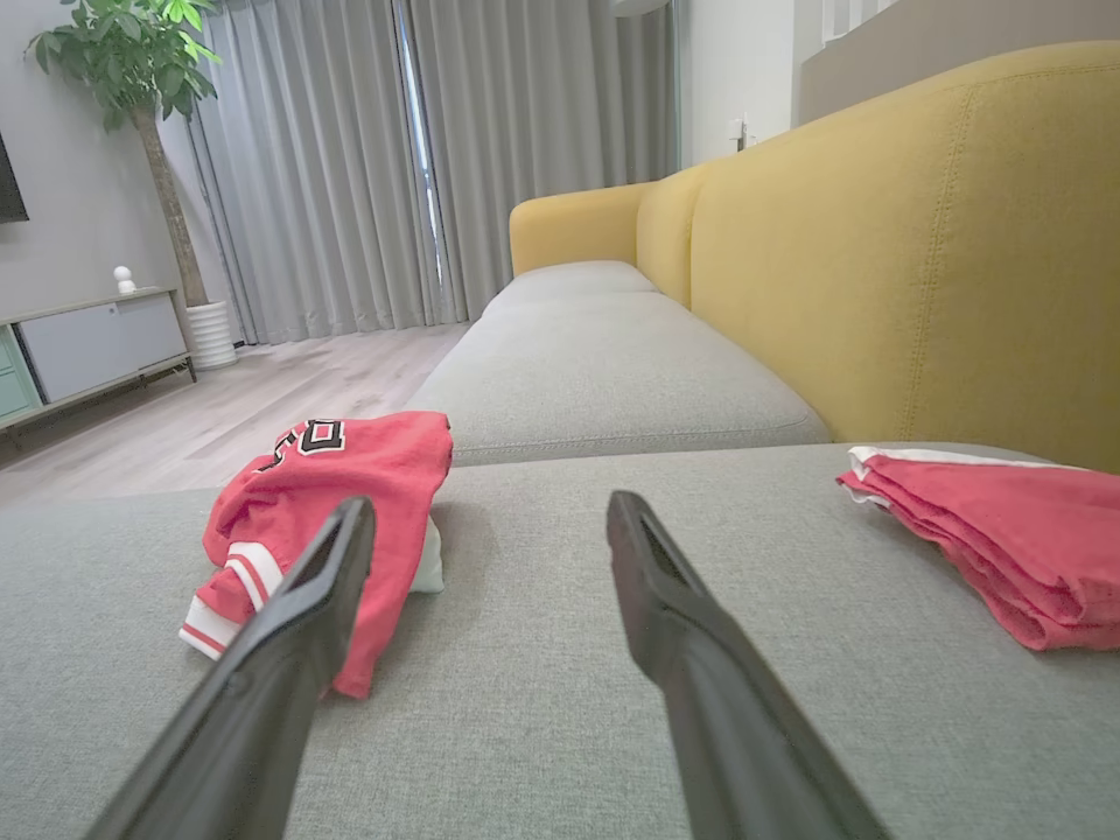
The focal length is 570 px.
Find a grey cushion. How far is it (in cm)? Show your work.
Location: (588, 375)
Endpoints: (421, 387), (761, 365)
Size in the image = √((761 − 421)² + (387 − 365)²) = 341 px
Real size ≈ 49.7 cm
Depth = focal length × real size ÷ size in the image = 570 × 49.7 ÷ 341 = 83.1 cm
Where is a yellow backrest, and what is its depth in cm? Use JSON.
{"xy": [961, 243], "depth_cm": 50.3}
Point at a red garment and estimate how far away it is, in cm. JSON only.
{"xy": [380, 459], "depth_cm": 32.1}
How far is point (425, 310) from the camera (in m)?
3.889
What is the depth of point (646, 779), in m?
0.213
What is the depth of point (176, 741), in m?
0.061
